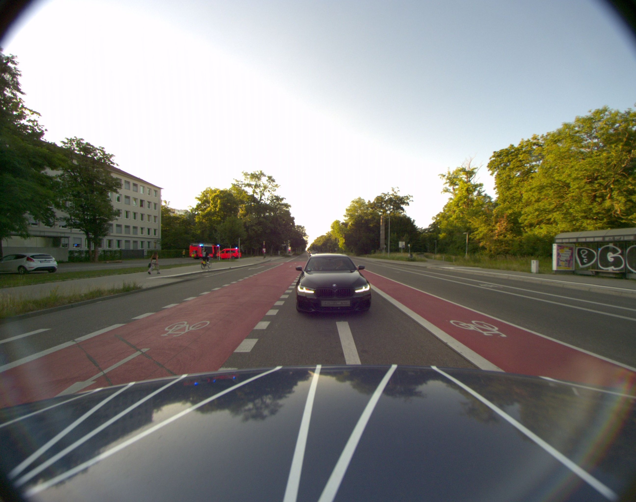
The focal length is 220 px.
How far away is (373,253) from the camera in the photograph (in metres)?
61.8

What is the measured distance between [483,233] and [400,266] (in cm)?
1427

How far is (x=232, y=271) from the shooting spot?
19.3 m

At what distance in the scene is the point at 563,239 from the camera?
15.3 metres

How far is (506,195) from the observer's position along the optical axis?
125ft

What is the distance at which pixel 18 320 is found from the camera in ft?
18.4

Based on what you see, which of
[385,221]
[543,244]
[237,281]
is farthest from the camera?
[385,221]

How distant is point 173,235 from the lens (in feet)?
177

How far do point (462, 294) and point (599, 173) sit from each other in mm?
25930

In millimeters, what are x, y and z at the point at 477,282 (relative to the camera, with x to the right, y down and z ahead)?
(8986, 1634, 12680)

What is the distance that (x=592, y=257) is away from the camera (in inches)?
581

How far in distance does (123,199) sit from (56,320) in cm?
5542

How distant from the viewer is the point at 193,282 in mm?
12991

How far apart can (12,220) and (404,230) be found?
64878mm

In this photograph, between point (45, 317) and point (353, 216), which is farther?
point (353, 216)

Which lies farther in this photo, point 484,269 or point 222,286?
point 484,269

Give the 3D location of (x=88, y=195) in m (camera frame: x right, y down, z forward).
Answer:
(-29.86, -7.45, 28.94)

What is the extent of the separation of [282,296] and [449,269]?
18.0 meters

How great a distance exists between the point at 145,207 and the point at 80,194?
80.8 feet

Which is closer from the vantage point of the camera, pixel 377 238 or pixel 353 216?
pixel 377 238

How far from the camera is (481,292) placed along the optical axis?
9356 millimetres

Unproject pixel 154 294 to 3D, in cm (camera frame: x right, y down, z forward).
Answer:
(-686, 173, 931)

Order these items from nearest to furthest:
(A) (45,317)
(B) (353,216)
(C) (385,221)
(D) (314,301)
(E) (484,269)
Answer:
(D) (314,301), (A) (45,317), (E) (484,269), (C) (385,221), (B) (353,216)
